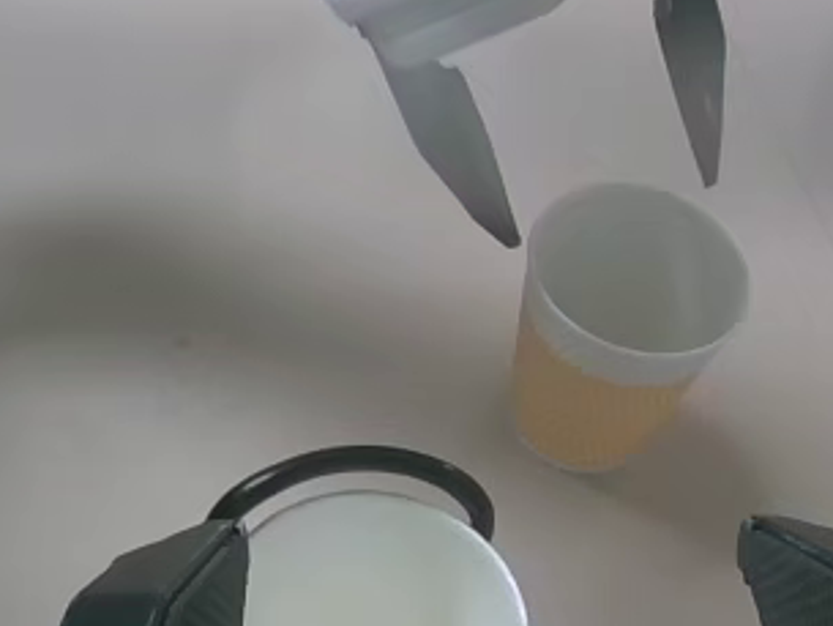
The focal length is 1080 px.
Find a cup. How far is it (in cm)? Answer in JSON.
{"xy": [634, 288], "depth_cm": 35.4}
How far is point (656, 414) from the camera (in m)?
0.359
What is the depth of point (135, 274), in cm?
42.7
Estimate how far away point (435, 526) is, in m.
0.252
